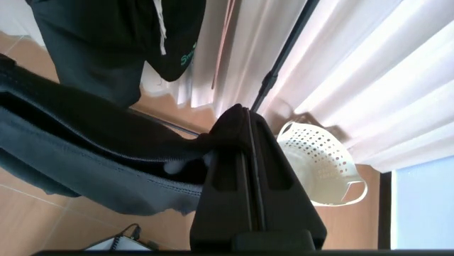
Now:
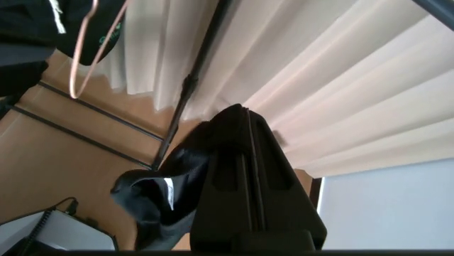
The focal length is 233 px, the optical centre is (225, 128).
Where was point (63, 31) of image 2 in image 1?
[164, 53]
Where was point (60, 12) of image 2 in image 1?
[165, 38]
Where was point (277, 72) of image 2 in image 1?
[337, 66]
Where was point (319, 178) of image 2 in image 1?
[388, 172]
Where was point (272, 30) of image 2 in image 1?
[330, 28]
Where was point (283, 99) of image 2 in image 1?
[343, 92]
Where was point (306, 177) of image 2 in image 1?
[373, 172]
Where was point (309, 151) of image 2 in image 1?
[373, 144]
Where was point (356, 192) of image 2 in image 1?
[434, 182]
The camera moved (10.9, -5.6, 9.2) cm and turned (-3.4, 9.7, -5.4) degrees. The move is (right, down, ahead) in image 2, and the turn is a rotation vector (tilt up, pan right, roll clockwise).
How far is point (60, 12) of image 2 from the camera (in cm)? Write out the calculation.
In image 1: (165, 38)
Lens distortion: small
With the camera's turn undone = (165, 38) rotated by (3.4, -9.7, 5.4) degrees = (129, 8)
Parallax in x = 129 − 60 = 69 px
Pixels from centre = 129 − 225 = -96 px
Depth = (focal length × move right − pixels from centre × move ahead) / parallax = (233 × 10.9 − (-96) × 9.2) / 69 = (2539.7 − (-883.2)) / 69 = 3422.9 / 69 = 49.6 cm
